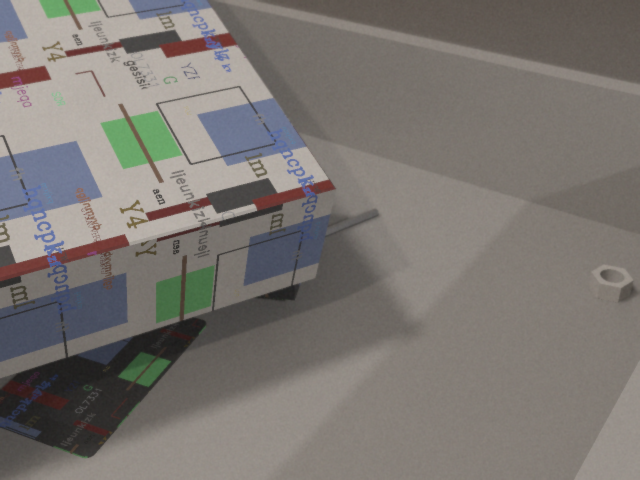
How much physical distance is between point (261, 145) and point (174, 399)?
0.104m

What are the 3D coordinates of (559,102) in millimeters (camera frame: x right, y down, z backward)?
(119, -68, -424)

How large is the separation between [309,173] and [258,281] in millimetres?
50

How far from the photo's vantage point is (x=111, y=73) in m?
0.339

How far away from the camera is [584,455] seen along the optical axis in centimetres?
30.9

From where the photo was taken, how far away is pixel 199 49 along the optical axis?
35.7 cm

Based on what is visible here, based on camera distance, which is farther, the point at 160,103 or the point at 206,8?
the point at 206,8

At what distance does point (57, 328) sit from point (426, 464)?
0.456ft

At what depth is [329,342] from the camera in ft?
1.190

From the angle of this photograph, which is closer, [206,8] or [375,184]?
[206,8]

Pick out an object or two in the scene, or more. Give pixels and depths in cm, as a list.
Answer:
- nut (610, 283): 38.3 cm

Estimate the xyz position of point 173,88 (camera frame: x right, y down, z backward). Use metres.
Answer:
(-0.058, -0.060, -0.338)

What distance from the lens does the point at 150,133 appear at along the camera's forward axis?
0.320m

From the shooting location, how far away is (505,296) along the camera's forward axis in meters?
0.389

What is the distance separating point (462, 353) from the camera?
0.357 metres

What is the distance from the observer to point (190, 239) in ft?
0.977

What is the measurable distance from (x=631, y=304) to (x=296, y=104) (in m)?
0.235

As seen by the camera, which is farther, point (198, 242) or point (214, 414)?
point (214, 414)
